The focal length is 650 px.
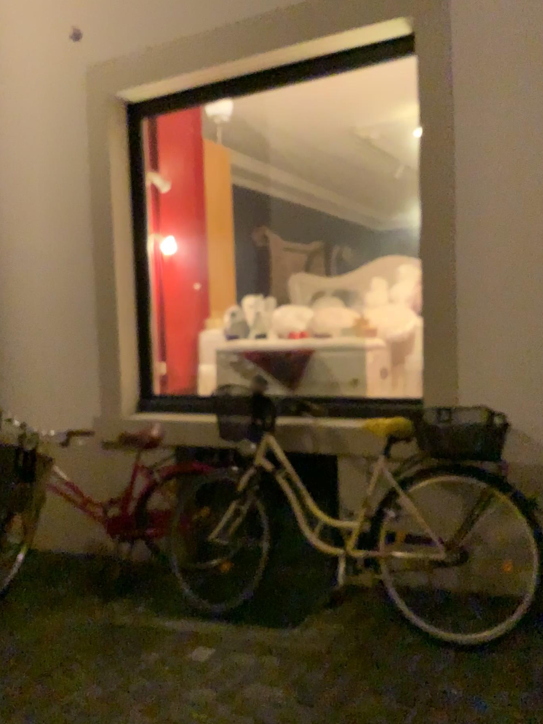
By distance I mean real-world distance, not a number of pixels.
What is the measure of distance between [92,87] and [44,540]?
284cm

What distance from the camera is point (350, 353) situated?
11.7 ft

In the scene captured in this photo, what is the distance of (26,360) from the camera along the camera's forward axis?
4.30 metres

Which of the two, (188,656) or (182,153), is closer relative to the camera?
(188,656)

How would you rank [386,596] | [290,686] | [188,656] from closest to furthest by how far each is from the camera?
[290,686] → [188,656] → [386,596]

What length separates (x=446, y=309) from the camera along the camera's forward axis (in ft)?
9.87

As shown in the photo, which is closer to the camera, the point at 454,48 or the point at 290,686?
the point at 290,686

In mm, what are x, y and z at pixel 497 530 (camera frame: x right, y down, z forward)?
(1019, 763, 2940)

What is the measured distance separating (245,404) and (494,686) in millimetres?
1670

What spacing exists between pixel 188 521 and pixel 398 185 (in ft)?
6.88

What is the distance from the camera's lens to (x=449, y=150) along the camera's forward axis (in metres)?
2.97

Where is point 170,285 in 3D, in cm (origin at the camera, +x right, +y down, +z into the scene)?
(-70, -53, 449)

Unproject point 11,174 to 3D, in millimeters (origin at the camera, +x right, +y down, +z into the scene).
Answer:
(-1717, -1241, 4261)

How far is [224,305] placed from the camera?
14.0 ft

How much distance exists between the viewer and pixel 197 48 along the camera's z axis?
355cm

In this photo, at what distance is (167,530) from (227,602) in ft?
2.09

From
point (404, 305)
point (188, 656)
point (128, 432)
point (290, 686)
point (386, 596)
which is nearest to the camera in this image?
point (290, 686)

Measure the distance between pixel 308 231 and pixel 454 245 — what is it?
0.90 metres

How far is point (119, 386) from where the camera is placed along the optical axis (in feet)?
13.1

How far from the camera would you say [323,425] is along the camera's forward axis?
10.8 feet

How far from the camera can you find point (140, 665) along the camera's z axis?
267 centimetres

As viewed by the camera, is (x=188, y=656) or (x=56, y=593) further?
(x=56, y=593)

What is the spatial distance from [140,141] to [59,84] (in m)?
0.62
